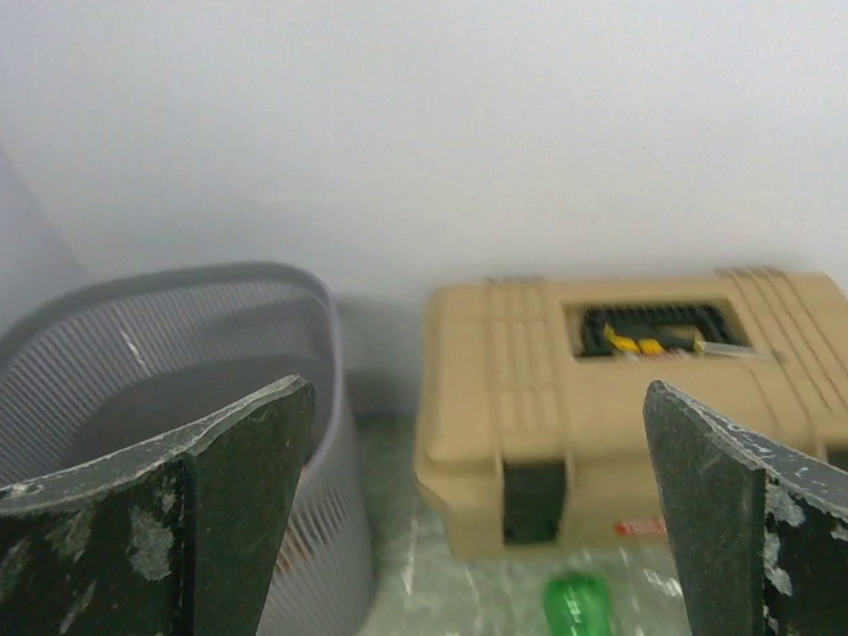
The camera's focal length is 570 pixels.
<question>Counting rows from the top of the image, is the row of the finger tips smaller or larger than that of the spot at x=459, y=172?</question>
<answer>larger</answer>
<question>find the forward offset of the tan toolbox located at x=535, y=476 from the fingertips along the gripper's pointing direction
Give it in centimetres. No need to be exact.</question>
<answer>11</answer>
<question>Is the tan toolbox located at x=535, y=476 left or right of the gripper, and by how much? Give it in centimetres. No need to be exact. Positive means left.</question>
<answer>-3</answer>
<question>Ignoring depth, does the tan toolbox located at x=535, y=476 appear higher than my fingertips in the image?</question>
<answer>no</answer>
